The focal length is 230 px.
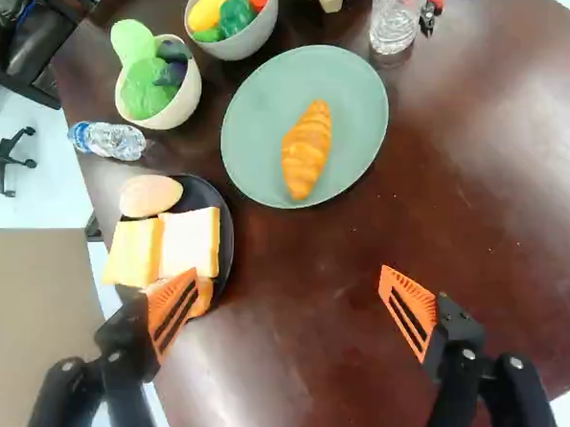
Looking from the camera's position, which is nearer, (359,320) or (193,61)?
(359,320)

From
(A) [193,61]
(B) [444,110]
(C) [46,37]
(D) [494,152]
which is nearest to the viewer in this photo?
(D) [494,152]

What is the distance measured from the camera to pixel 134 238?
38.3cm

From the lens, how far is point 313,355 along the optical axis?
0.29 m

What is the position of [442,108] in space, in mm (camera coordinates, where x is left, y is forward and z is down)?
(-204, 299, -136)

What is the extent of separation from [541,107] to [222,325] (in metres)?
0.50

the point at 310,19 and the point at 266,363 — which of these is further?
the point at 310,19

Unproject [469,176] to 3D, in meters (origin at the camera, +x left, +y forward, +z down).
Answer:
(-0.223, 0.273, -0.045)

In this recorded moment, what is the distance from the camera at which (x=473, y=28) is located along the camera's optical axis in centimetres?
30.6

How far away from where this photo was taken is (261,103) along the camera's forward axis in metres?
0.39

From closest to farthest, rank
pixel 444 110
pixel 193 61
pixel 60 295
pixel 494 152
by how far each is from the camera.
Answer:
pixel 494 152 < pixel 444 110 < pixel 193 61 < pixel 60 295

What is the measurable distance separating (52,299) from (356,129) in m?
0.76

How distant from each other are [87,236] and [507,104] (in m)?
1.02

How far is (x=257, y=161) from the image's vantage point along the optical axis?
0.37 m

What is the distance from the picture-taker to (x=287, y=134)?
32.0 centimetres

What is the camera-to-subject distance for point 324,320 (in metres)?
0.29

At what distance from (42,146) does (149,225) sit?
2.50m

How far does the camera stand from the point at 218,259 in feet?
1.17

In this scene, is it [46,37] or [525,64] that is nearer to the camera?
[525,64]

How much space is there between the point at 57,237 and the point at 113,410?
781 mm

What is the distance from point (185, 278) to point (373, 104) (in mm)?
316

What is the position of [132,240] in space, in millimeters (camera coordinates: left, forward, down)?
(255, 384, 46)

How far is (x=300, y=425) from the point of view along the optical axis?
0.905ft
